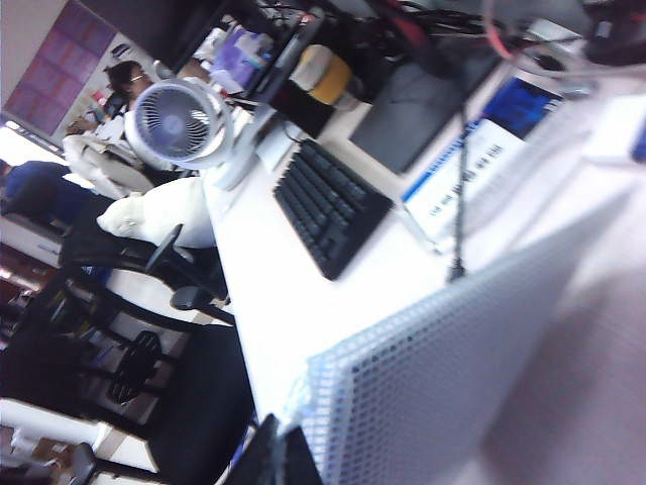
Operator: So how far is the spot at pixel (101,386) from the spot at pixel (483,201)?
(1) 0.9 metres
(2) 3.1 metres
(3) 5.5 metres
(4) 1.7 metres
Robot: 4
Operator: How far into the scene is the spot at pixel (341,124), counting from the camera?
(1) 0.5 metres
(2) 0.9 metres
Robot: 2
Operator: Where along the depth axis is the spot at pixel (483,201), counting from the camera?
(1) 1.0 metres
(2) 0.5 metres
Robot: 2
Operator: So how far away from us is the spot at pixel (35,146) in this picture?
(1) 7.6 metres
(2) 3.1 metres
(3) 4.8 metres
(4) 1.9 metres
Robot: 3
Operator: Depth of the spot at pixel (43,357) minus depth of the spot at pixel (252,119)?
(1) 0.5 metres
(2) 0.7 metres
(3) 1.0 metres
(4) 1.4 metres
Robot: 1
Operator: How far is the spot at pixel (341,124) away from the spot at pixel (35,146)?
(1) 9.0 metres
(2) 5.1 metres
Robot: 2
